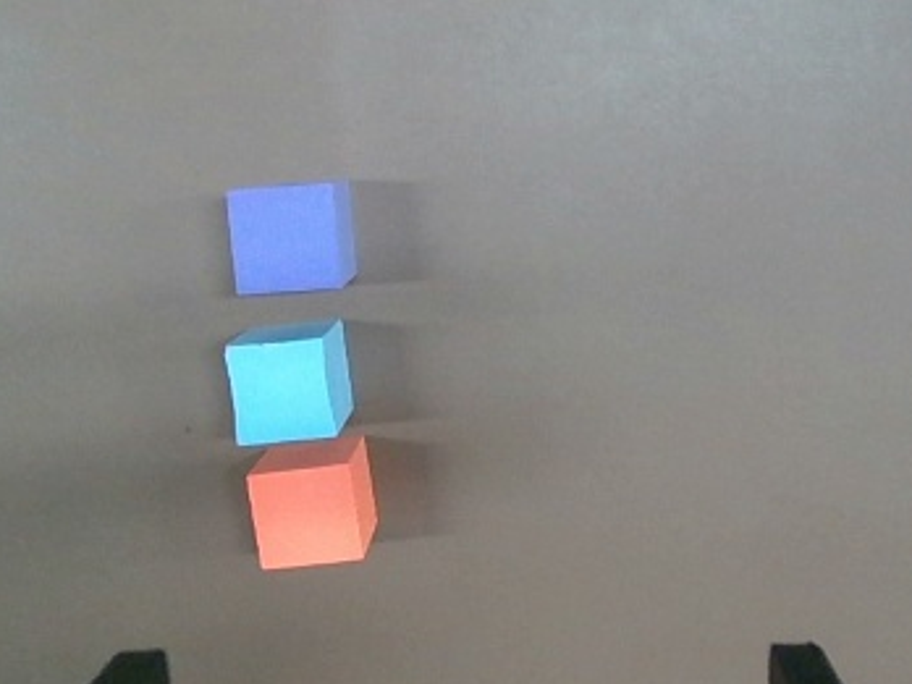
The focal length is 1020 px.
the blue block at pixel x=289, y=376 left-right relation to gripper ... left
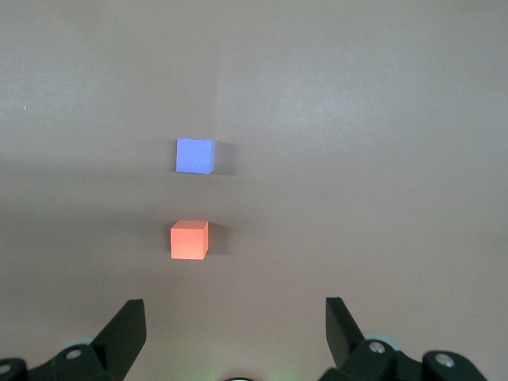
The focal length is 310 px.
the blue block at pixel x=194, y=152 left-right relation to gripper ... left
